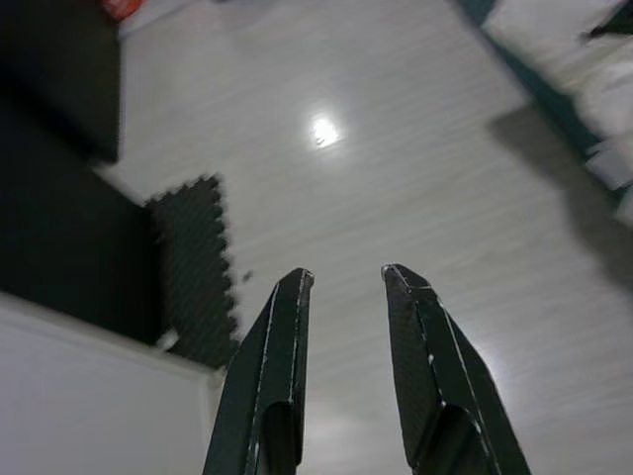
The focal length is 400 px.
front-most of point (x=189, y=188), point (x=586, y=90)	Point (x=586, y=90)
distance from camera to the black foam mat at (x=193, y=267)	0.97m
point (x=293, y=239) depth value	0.95m
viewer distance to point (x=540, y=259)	0.80m
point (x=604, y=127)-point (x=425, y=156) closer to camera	Point (x=604, y=127)
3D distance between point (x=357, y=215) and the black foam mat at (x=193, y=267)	0.41m
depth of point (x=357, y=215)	0.93m
